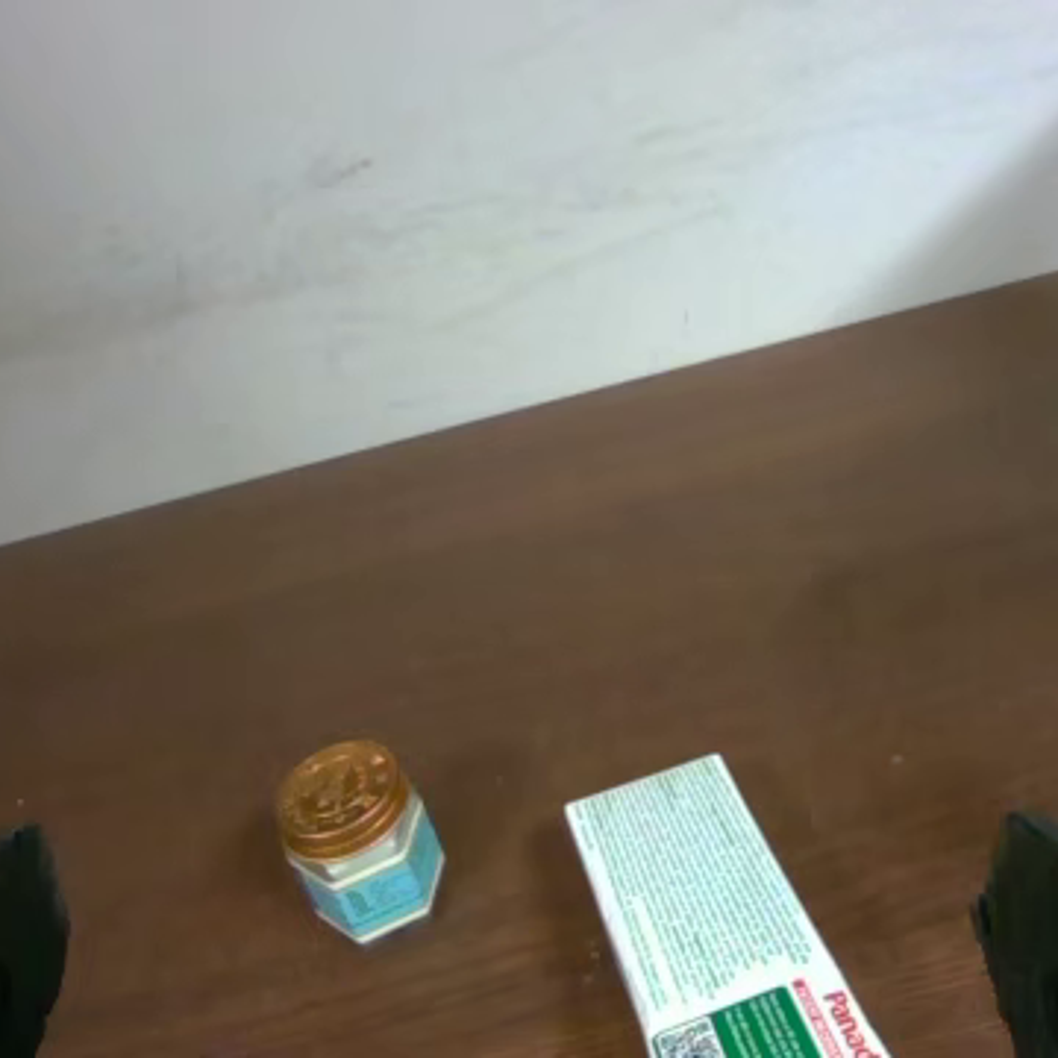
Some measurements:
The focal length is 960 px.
**Question:** Is the small gold-lidded jar seen at (357, 824) small enough across to fit a 90 mm opening?
**Answer:** yes

**Question:** In terms of depth, which comes first from the camera: the box seen at (742, 994) or the small gold-lidded jar seen at (357, 824)? Tell me briefly.
**Answer:** Looks like the box.

**Question:** How far is the box seen at (742, 994) located from the small gold-lidded jar seen at (357, 824) (mm)? Tell me briefly.
**Answer:** About 116 mm.

